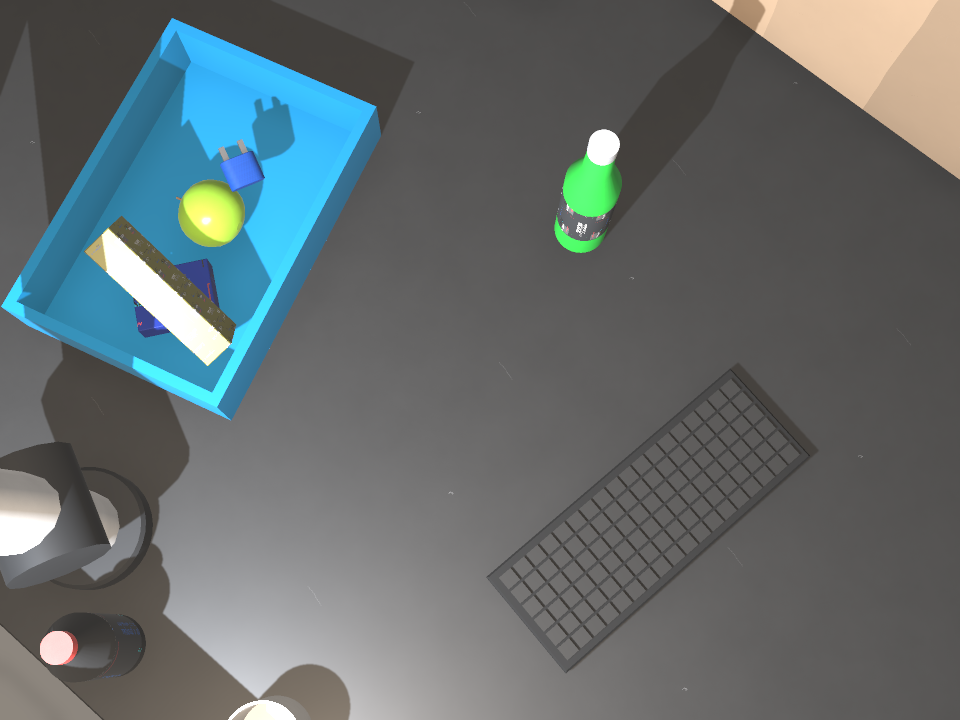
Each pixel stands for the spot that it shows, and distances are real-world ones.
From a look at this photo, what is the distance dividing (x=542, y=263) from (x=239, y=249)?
350 millimetres

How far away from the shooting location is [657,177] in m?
1.31

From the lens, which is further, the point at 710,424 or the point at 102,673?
the point at 710,424

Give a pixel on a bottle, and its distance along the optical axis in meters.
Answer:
[589,195], 1.139 meters

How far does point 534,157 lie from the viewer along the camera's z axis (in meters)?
1.32

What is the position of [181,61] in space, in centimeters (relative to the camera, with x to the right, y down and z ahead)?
(-35.3, -35.3, 131.3)

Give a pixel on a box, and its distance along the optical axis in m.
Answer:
(163, 290), 1.132 m

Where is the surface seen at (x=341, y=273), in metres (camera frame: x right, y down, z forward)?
(-0.160, -0.100, 1.279)

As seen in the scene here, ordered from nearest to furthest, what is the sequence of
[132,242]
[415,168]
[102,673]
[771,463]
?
[102,673] → [132,242] → [771,463] → [415,168]

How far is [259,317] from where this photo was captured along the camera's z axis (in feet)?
3.90

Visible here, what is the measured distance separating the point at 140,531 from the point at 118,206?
0.38m

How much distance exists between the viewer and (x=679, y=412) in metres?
1.23

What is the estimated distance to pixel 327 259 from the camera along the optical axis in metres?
1.28

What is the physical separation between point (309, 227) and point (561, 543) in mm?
439

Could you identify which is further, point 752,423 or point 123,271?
point 752,423

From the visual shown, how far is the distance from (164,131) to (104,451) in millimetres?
384

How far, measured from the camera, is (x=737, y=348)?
4.148 feet

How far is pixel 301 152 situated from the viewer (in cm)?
131.1

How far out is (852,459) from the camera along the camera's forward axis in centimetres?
123.6
